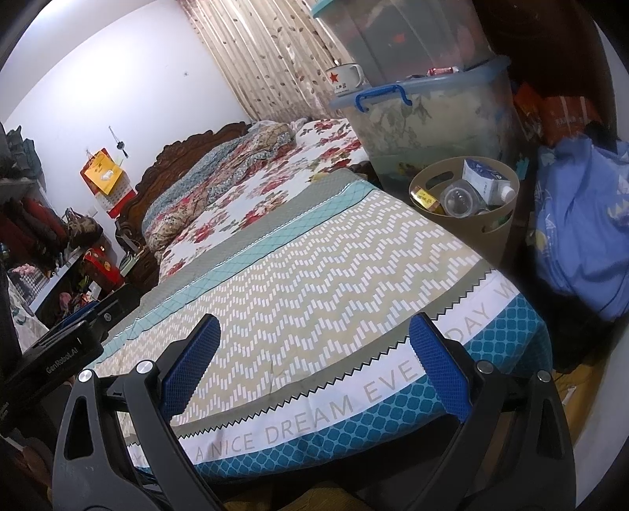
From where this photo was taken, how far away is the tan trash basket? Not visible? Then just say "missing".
312 millimetres
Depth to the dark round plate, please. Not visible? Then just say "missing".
missing
